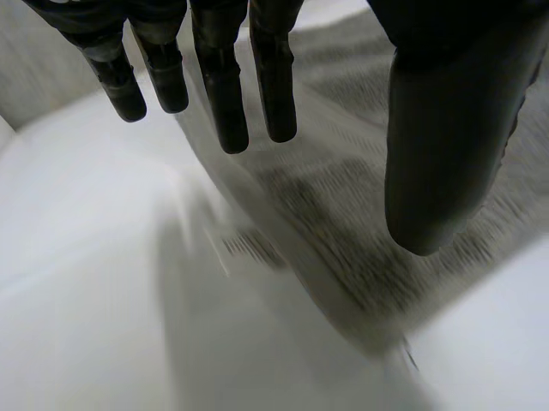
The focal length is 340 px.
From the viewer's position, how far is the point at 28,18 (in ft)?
1.86

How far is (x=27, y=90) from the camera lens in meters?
0.62

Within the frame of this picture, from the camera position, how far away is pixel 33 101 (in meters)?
0.63

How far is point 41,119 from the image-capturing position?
63.2 cm
